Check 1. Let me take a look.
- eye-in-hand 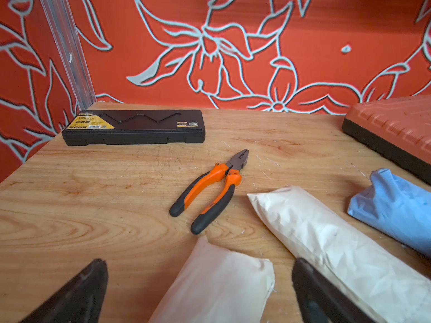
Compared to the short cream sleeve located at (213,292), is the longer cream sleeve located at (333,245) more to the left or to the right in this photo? right
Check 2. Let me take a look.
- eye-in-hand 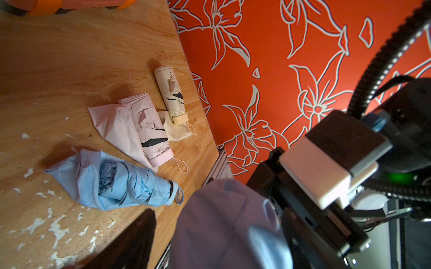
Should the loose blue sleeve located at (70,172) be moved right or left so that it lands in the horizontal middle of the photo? right
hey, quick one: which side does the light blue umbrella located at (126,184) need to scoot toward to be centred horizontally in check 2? right
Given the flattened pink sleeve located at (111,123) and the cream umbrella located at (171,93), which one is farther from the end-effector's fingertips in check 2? cream umbrella
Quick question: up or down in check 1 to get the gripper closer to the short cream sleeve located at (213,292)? down
